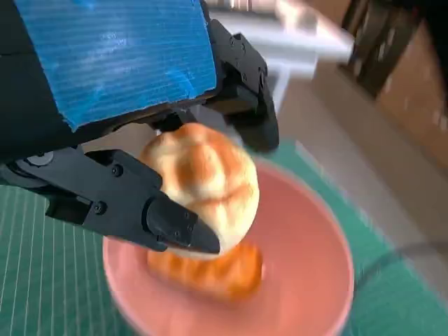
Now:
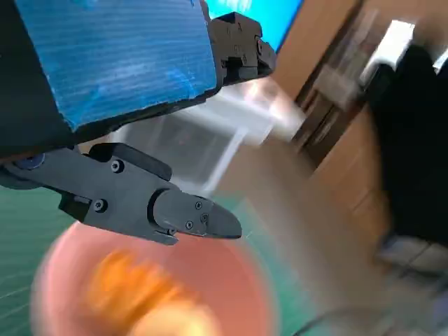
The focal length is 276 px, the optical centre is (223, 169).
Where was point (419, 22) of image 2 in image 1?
out of view
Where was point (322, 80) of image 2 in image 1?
out of view
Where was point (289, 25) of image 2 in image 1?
out of view
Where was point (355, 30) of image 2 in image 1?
out of view
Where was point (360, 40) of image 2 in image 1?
out of view
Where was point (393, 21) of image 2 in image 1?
out of view
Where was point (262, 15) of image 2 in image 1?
out of view
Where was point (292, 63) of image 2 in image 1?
out of view
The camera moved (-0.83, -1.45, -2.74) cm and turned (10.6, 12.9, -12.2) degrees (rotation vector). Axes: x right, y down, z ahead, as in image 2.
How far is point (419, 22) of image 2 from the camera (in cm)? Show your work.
Same point in image 1: out of view, so can't triangulate
Estimated depth ~ 247.0 cm
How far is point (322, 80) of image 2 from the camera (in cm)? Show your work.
Same point in image 1: out of view, so can't triangulate
Estimated depth ~ 335.3 cm
